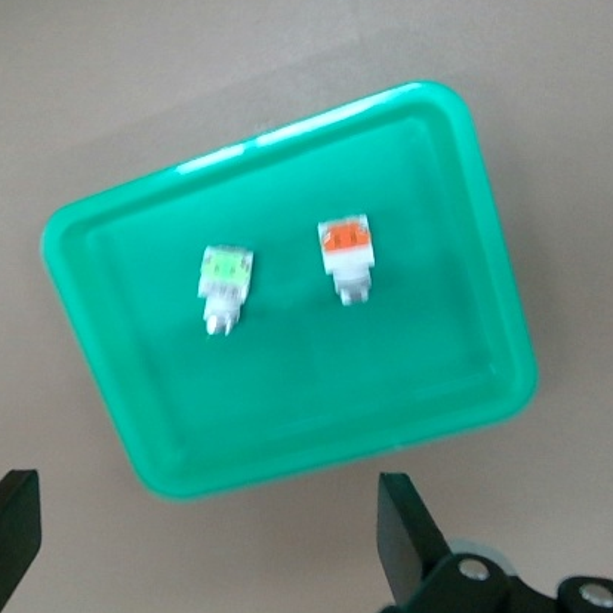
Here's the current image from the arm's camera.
In reality, the green tray is 330 mm wide.
